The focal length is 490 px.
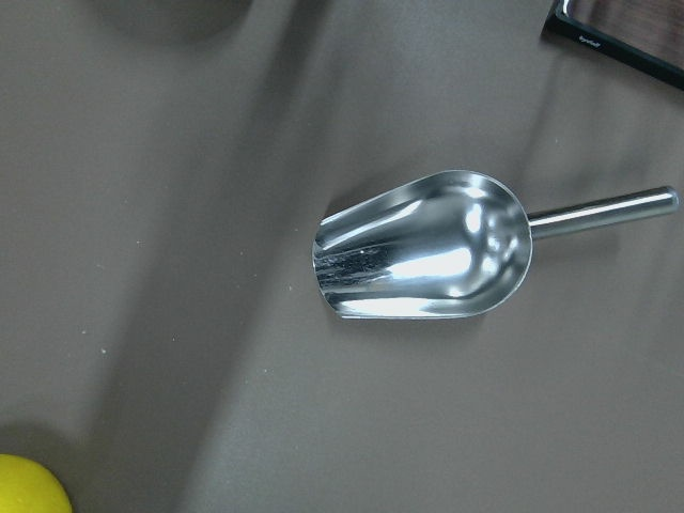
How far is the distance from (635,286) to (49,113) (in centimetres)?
44.9

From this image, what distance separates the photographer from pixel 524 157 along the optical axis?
366mm

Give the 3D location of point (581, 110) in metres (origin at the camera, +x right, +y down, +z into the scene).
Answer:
(0.177, -0.107, 0.367)

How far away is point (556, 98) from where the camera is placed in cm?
36.6

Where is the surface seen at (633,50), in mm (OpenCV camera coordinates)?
(211, -149, 359)

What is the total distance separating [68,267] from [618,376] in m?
0.415

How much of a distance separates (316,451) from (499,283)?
0.593 feet

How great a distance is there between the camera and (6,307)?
1.173 ft

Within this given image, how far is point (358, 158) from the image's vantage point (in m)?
0.363

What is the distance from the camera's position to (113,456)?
0.363 m

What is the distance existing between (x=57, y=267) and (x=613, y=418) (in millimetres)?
428

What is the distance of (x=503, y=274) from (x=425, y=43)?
17.7cm

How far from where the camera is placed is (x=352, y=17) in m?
0.360

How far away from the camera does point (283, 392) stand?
365 mm

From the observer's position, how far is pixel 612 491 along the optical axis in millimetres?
374

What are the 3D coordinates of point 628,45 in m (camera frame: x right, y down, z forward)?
(0.207, -0.152, 0.357)

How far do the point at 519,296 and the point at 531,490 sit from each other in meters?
0.147

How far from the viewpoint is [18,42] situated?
0.354 meters
